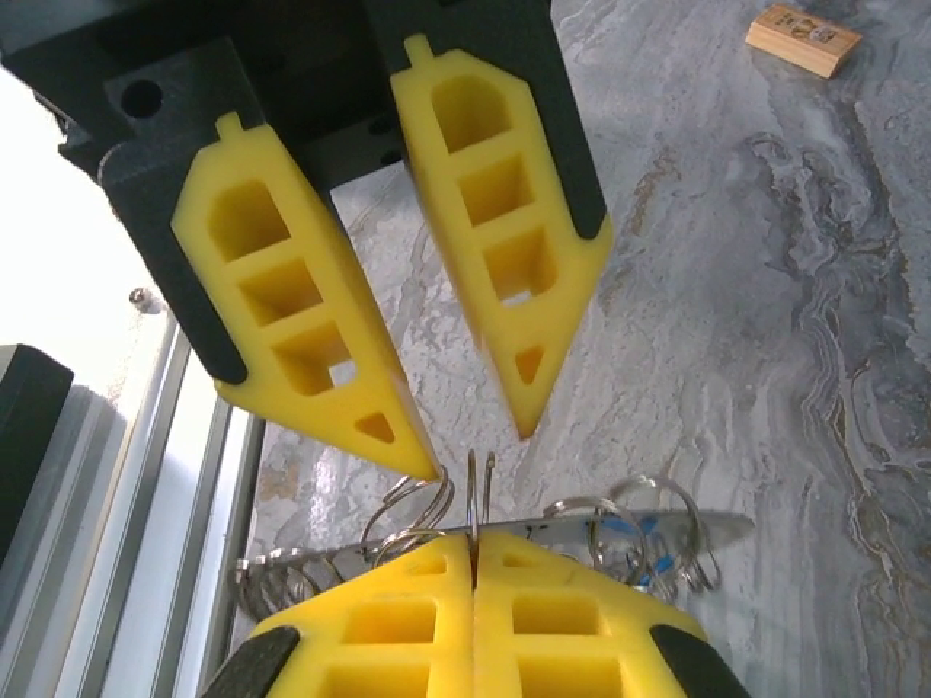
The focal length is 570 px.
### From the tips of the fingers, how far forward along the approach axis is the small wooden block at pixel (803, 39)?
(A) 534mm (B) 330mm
B

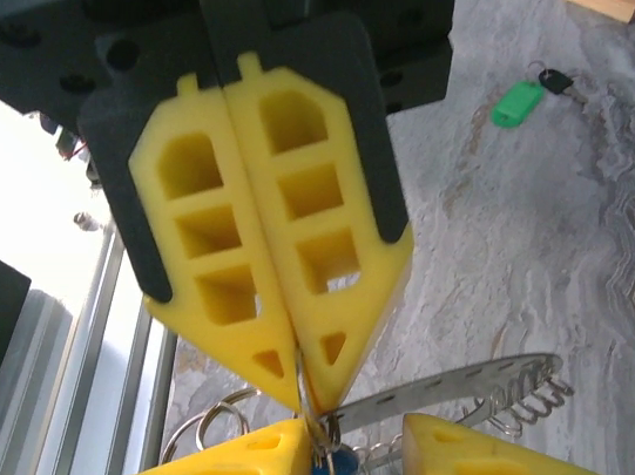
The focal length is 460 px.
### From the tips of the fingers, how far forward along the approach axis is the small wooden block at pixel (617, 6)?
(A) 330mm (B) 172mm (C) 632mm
A

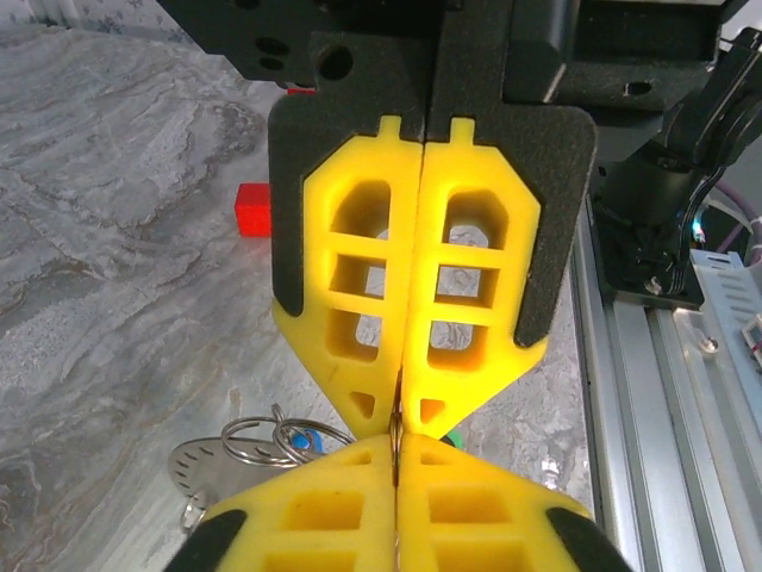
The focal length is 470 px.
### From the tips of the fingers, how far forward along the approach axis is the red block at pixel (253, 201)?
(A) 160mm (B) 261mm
B

